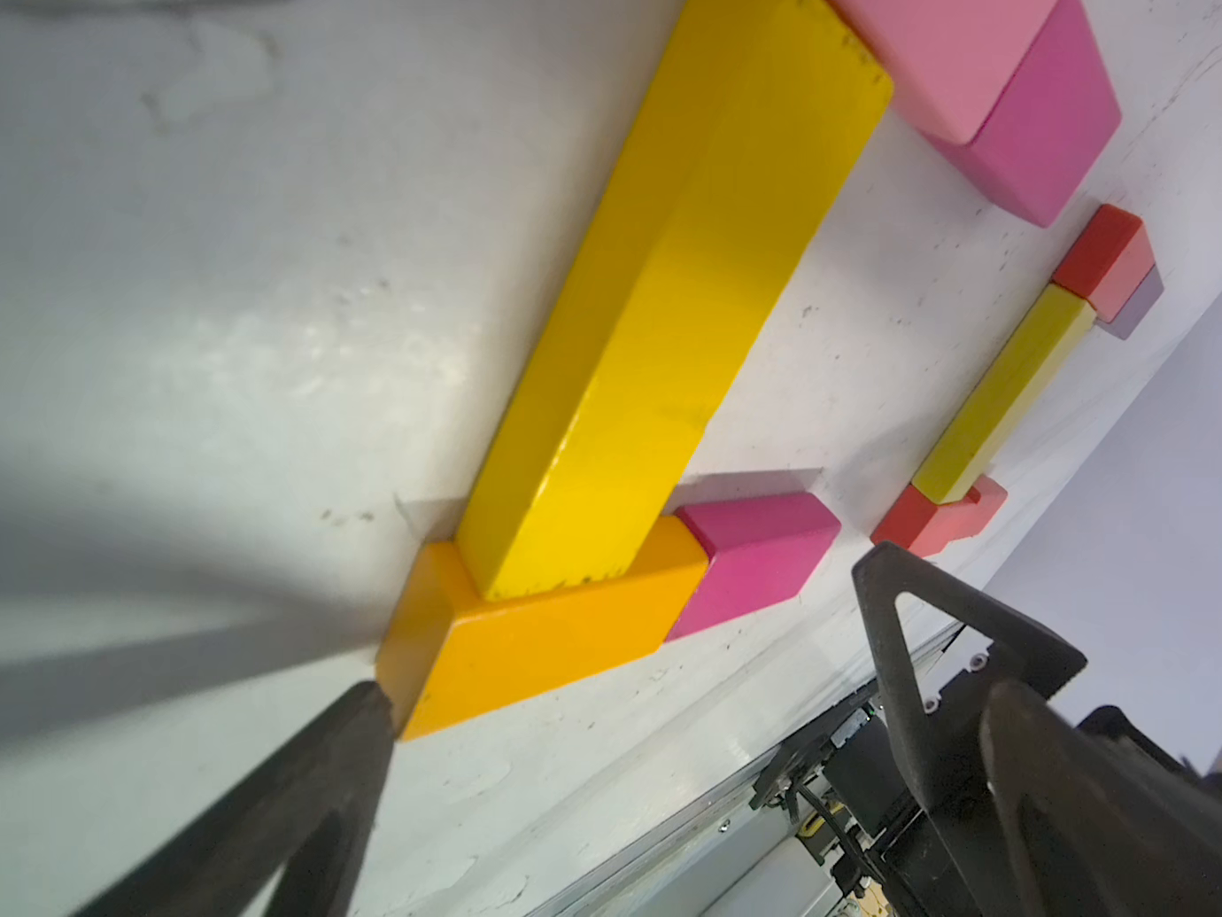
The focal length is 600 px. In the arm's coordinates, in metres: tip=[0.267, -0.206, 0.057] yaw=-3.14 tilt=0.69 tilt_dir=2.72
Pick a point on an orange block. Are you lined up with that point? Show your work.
Orange block: at (558, 636)
Spot straight below the gripper: (608, 588)
Offset right in the image ≈ -0.011 m
Offset up in the image ≈ -0.004 m
Image right, in the arm's axes = (cos(yaw), sin(yaw)) = (cos(-3.14), sin(-3.14)) = (-1.000, -0.002)
Image up, in the arm's axes = (-sin(yaw), cos(yaw)) = (0.002, -1.000)
Move = offset right × image right + offset up × image up = -0.011 × (-1.000, -0.002) + (-0.004) × (0.002, -1.000) = (0.011, 0.004) m
New position = tip + move = (0.267, -0.206) + (0.011, 0.004) = (0.278, -0.202) m
Length of the move = √(0.011² + 0.004²) = 0.012 m
Lined up (within 0.02 m)? 0.012 < 0.02, so yes
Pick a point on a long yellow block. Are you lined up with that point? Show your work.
Long yellow block: at (667, 268)
Spot straight below the gripper: (608, 588)
Offset right in the image ≈ 0.014 m
Offset up in the image ≈ 0.060 m
Image right, in the arm's axes = (cos(yaw), sin(yaw)) = (cos(-3.14), sin(-3.14)) = (-1.000, -0.002)
Image up, in the arm's axes = (-sin(yaw), cos(yaw)) = (0.002, -1.000)
Move = offset right × image right + offset up × image up = 0.014 × (-1.000, -0.002) + 0.060 × (0.002, -1.000) = (-0.014, -0.060) m
New position = tip + move = (0.267, -0.206) + (-0.014, -0.060) = (0.253, -0.266) m
Length of the move = √((-0.014)² + (-0.060)²) = 0.062 m
Lined up (within 0.02 m)? 0.062 ≥ 0.02, so no
